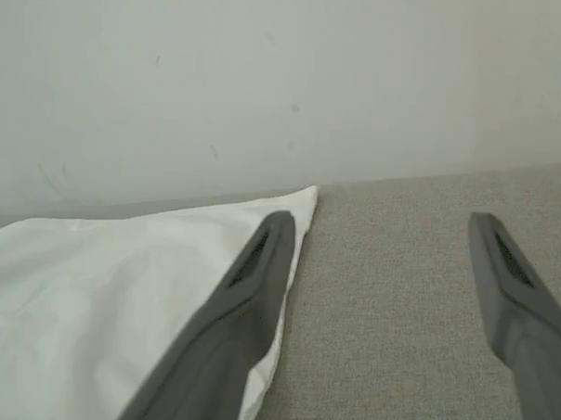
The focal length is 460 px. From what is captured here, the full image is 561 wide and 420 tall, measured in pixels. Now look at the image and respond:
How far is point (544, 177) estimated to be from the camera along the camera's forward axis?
39.2 centimetres

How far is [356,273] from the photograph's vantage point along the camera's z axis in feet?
1.076

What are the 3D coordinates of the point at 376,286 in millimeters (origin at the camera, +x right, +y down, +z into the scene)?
(65, 53, 312)

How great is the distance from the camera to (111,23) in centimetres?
56.5

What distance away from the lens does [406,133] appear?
549mm

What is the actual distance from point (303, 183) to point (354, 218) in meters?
0.238

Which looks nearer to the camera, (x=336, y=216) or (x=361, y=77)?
(x=336, y=216)

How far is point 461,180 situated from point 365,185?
9.5 centimetres

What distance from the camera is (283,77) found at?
0.548m

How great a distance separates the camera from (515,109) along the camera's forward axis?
49.5cm

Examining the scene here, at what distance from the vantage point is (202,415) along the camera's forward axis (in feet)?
0.235

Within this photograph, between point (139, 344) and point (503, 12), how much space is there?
1.472 ft

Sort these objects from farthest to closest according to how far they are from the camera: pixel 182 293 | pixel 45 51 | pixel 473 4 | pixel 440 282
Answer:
pixel 45 51, pixel 473 4, pixel 182 293, pixel 440 282

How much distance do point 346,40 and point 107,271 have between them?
32.9 cm

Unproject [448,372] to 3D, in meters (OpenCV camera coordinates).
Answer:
(0.090, 0.089, 0.244)

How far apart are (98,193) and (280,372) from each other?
535mm

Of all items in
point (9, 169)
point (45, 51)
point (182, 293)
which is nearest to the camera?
point (182, 293)

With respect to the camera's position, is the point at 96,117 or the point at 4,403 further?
the point at 96,117

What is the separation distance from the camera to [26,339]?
0.350m

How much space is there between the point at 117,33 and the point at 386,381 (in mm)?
502

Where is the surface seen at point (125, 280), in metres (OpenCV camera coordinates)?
(-0.113, 0.052, 0.383)

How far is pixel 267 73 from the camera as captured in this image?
21.68 inches

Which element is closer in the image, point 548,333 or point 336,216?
point 548,333
